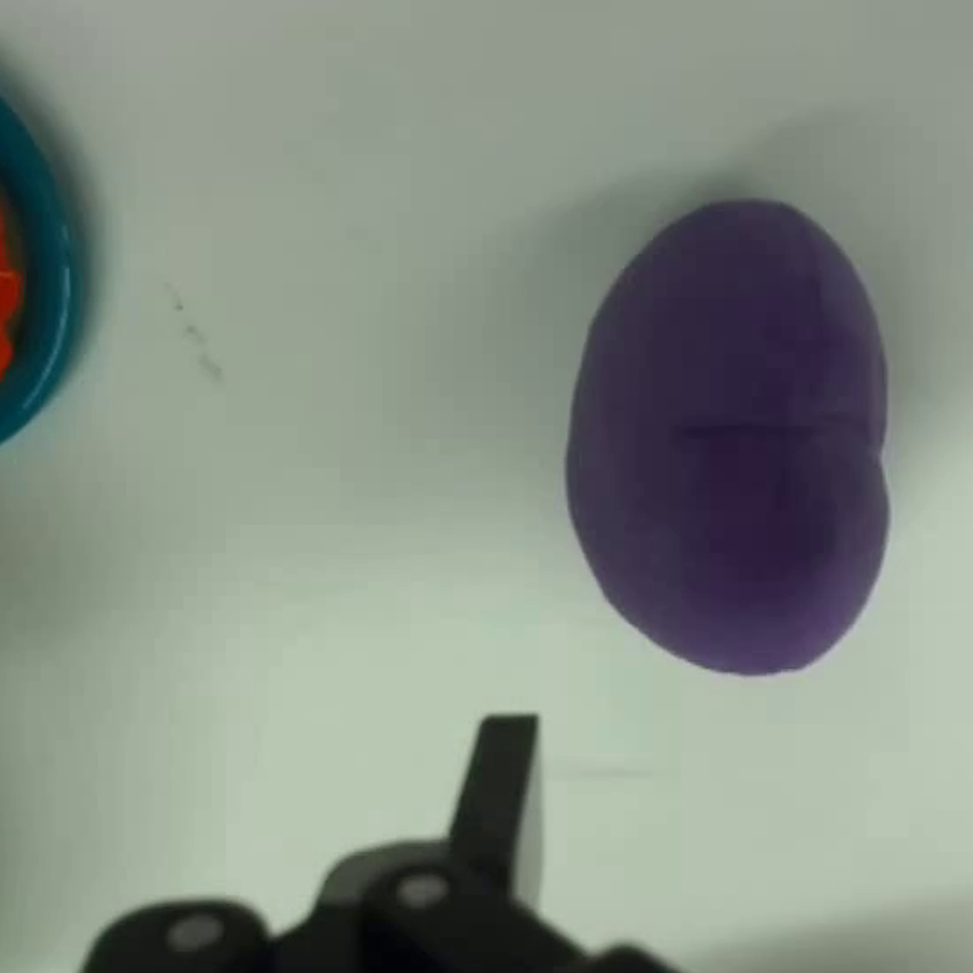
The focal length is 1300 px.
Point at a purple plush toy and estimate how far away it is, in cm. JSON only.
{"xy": [731, 385], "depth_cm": 21.9}
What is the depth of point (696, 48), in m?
0.265
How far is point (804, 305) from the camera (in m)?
0.225
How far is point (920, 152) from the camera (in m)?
0.265
